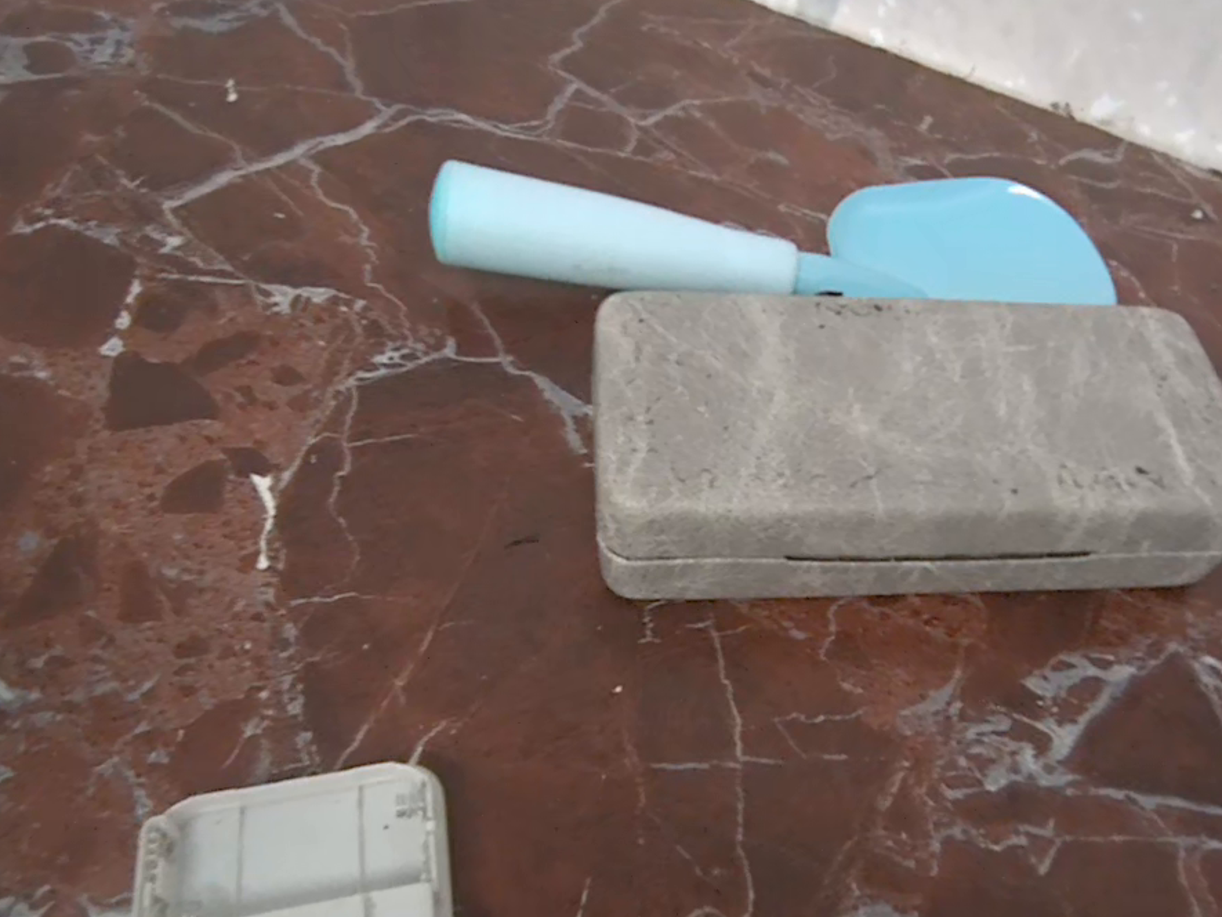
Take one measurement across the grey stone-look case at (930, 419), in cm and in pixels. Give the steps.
Real size ≈ 7.0 cm
Edge pixels: (930, 303), (930, 590)
Size in the image = 590 - 303 = 287 px
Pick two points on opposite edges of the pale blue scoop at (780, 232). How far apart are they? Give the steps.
Real size ≈ 20.0 cm
Edge pixels: (432, 221), (1091, 243)
Size in the image = sqrt((1091 - 432)^2 + (243 - 221)^2) = 659 px
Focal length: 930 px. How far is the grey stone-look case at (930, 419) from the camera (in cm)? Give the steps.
Depth = focal length * real size / size in the image = 930 * 7.0 / 287 = 22.7 cm
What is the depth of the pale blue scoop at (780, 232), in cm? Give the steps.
Depth = focal length * real size / size in the image = 930 * 20.0 / 659 = 28.2 cm
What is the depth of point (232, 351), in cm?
25.1
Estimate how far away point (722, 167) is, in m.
0.320
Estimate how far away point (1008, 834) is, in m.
0.207
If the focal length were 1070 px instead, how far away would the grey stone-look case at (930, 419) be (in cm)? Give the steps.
Depth = focal length * real size / size in the image = 1070 * 7.0 / 287 = 26.1 cm
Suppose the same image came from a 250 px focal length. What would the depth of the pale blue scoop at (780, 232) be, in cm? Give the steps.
Depth = focal length * real size / size in the image = 250 * 20.0 / 659 = 7.6 cm
